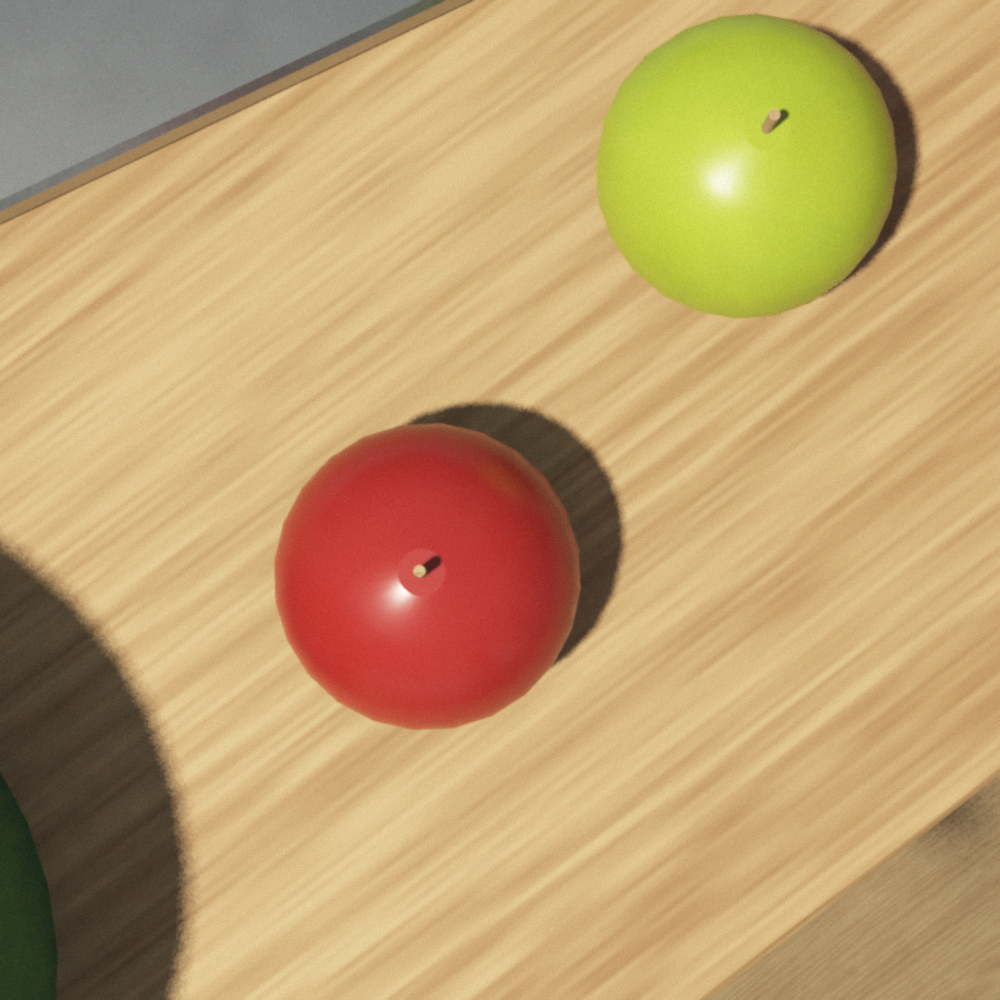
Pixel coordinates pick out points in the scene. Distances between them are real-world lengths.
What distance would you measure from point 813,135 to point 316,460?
0.150 meters

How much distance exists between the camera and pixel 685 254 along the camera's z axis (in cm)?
37.8

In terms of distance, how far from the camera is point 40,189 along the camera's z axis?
422 mm

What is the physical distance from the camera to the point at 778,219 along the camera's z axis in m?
0.369

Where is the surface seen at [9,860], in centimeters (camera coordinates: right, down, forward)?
(-11.8, 8.7, 39.6)

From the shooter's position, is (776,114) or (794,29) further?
(794,29)

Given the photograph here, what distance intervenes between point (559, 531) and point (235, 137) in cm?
14.4

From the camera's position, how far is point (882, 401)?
0.429 meters

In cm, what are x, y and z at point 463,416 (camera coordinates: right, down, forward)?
(-0.9, -2.2, 42.8)

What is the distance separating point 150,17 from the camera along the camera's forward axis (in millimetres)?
423

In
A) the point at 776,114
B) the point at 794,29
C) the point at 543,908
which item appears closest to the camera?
the point at 776,114

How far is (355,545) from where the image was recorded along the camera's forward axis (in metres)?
0.361

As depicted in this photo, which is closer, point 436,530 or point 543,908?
point 436,530

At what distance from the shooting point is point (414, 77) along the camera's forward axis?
0.435 m

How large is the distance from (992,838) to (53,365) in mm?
766

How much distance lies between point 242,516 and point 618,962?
0.489 ft

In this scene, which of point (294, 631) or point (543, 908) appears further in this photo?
point (543, 908)

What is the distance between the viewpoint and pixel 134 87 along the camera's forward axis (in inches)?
16.62

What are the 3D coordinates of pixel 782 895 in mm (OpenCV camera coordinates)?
(72, 101, 420)

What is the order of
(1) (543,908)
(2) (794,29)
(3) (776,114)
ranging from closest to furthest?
(3) (776,114), (2) (794,29), (1) (543,908)

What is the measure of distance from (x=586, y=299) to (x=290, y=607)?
118 millimetres

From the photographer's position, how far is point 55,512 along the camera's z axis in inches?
16.78

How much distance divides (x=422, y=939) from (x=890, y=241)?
21.7 cm
